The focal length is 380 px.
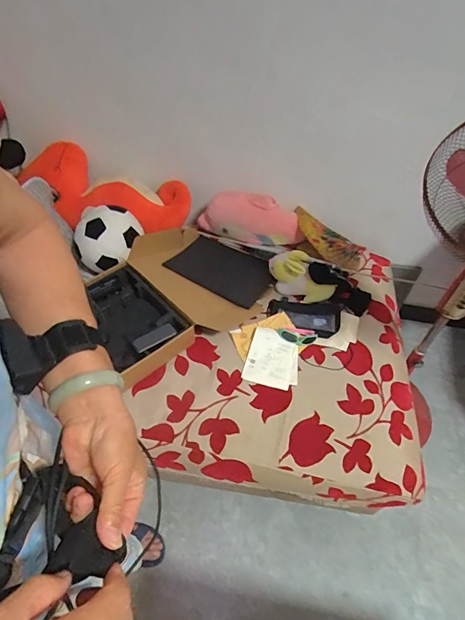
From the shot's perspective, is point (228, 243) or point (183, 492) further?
point (228, 243)

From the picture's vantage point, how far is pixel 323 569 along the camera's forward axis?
116.7 centimetres

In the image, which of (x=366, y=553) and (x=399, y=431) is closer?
(x=399, y=431)

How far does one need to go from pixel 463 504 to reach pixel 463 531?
0.085 meters

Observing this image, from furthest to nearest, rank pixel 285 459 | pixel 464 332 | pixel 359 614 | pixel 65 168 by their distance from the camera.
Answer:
1. pixel 464 332
2. pixel 65 168
3. pixel 359 614
4. pixel 285 459

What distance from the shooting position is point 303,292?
4.059 feet

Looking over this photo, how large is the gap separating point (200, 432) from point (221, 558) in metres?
0.495

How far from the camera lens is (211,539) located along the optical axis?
47.49 inches

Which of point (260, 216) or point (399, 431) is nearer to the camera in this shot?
point (399, 431)

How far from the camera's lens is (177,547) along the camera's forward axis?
118.8cm

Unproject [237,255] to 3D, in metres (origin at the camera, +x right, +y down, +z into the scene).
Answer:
(0.018, -0.203, 1.400)

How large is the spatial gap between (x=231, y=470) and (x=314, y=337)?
18.19 inches

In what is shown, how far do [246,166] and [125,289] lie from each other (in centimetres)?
72.8

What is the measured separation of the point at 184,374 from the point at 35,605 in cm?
83.3

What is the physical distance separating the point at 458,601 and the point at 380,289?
0.987 metres

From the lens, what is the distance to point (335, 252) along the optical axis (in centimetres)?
136.5

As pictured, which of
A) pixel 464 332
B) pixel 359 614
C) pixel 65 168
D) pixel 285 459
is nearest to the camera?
pixel 285 459

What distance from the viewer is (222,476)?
1.001 meters

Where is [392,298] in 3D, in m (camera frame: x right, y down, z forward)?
(0.557, -0.040, 1.303)

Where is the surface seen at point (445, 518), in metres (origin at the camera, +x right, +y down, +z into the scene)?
(0.719, 0.704, 1.268)

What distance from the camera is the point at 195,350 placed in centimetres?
112.5

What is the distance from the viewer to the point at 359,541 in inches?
47.83

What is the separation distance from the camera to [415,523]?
125.4 centimetres
